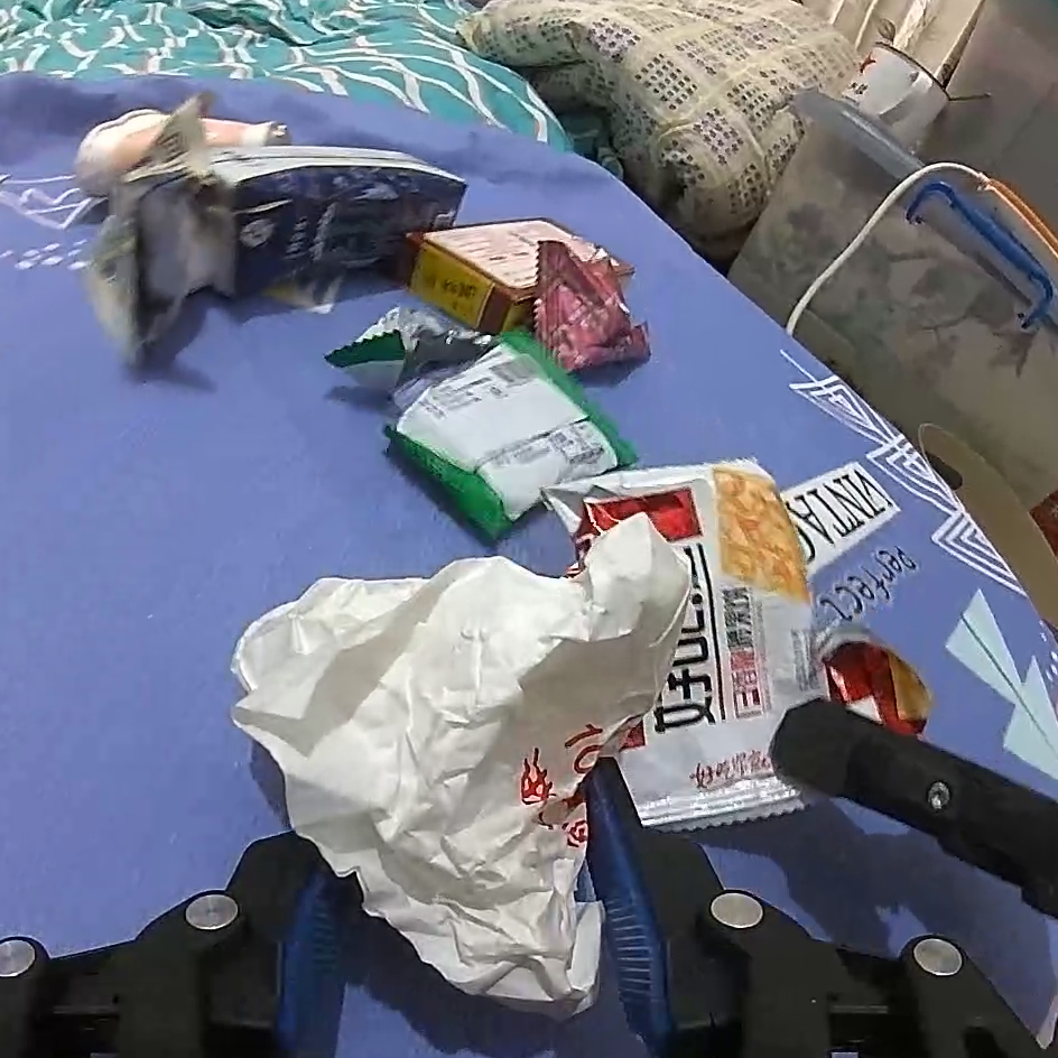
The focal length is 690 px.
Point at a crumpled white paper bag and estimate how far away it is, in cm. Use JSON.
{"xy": [448, 717], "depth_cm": 9.2}
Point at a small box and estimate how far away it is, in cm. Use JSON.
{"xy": [480, 270], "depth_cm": 23.9}
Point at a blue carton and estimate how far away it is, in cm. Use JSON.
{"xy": [324, 213], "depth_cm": 20.7}
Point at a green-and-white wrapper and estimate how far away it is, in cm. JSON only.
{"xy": [506, 426], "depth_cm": 19.8}
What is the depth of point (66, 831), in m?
0.104
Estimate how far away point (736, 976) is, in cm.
6.8
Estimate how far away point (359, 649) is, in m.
0.094
